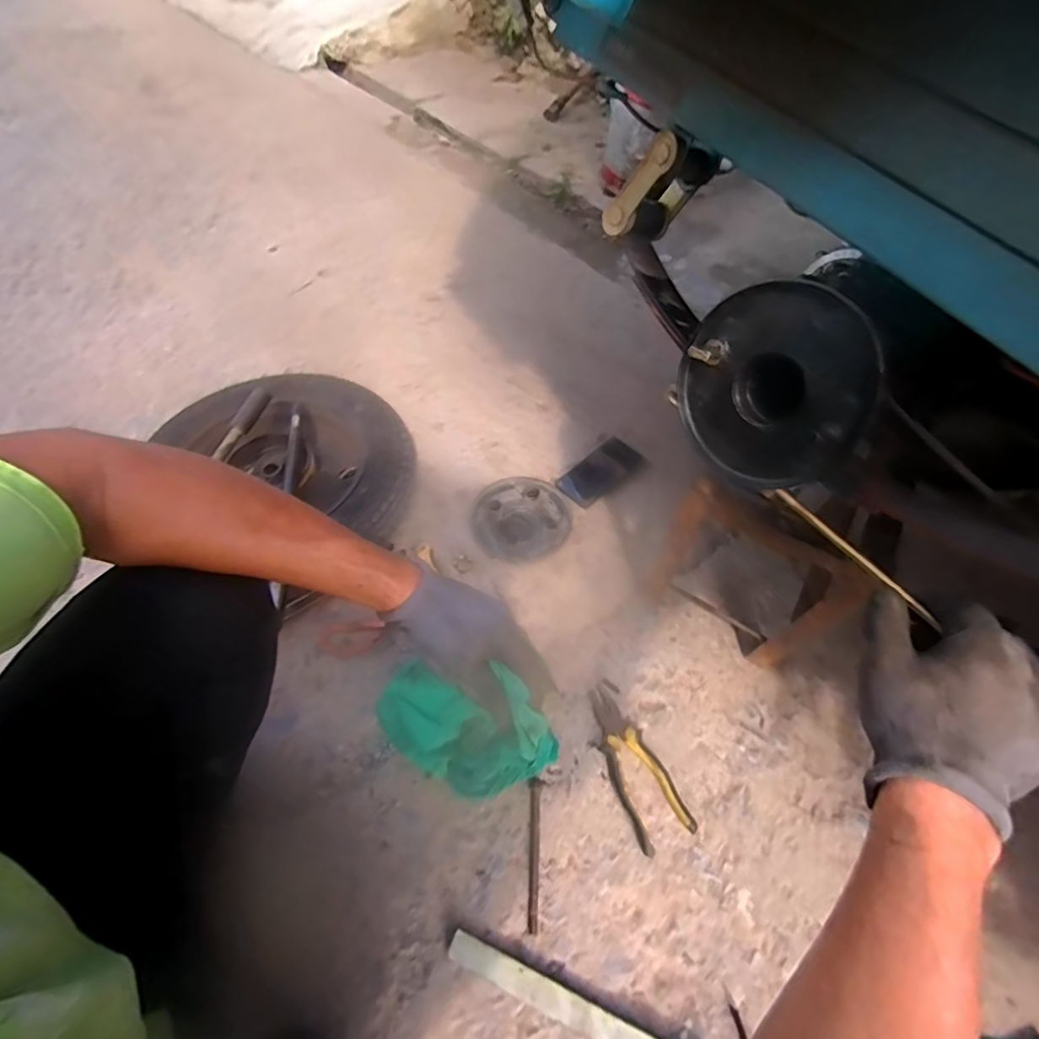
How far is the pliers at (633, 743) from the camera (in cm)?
65.0
